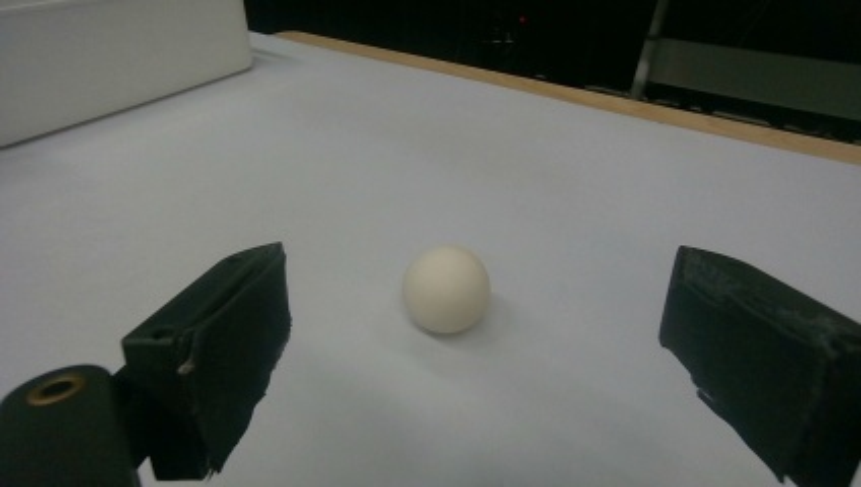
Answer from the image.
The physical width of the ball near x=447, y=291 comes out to 3.8 centimeters.
